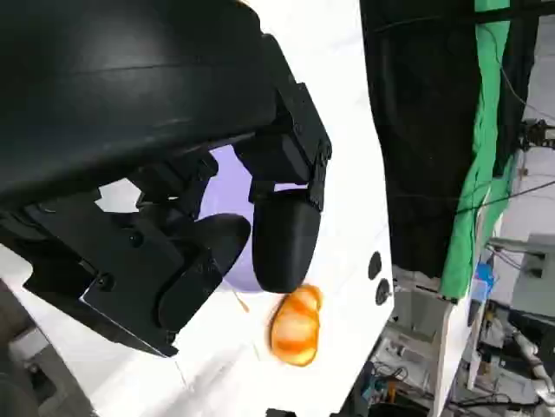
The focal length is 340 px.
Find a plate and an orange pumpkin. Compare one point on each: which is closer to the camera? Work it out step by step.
Plate: pixel (227, 186), depth ≈ 33.3 cm
Orange pumpkin: pixel (297, 326), depth ≈ 40.7 cm
Comparison: 33.3 < 40.7
Closer to the camera: plate
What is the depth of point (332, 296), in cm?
54.0
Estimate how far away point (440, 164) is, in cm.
90.9
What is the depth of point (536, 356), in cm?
163.3
